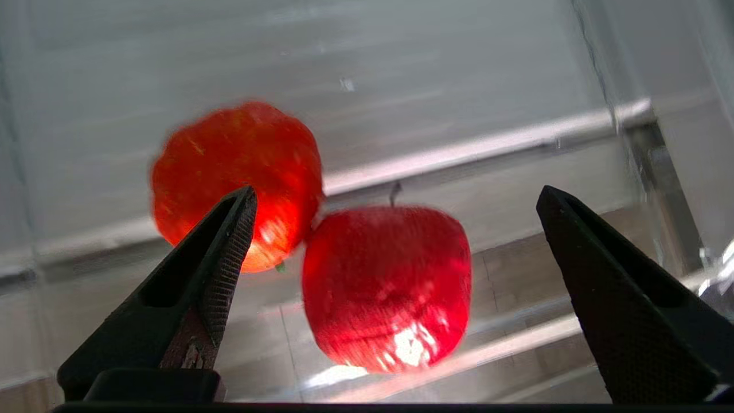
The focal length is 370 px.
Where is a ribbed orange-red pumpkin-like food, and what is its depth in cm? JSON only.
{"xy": [234, 172], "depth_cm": 15.3}
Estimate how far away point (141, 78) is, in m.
0.227
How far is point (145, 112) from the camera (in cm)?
22.7
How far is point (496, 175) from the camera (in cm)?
26.8
